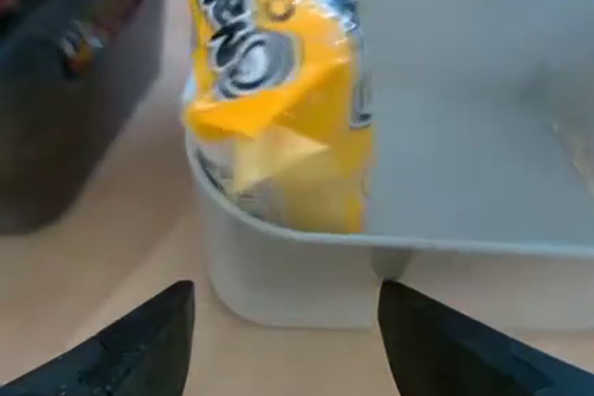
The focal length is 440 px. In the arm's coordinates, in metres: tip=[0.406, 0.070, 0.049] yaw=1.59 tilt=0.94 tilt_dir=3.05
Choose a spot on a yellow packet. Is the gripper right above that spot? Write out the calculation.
Yellow packet: pixel (280, 94)
Spot straight below the gripper: (252, 356)
Error right in the image ≈ -0.008 m, after correcting for the viewing angle (in raw pixels, the point is right of the landing spot)
Error up in the image ≈ 0.028 m
Image right, in the arm's axes = (cos(yaw), sin(yaw)) = (cos(1.59), sin(1.59)) = (-0.019, 1.000)
Image up, in the arm's axes = (-sin(yaw), cos(yaw)) = (-1.000, -0.019)
Move = error right * image right + error up * image up = -0.008 * (-0.019, 1.000) + 0.028 * (-1.000, -0.019) = (-0.028, -0.009) m
Target = tip + move = (0.406, 0.070) + (-0.028, -0.009) = (0.378, 0.061) m
Distance to move = sqrt((-0.028)^2 + (-0.009)^2) = 0.029 m
Lined up (within 0.02 m)? 0.029 >= 0.02, so no
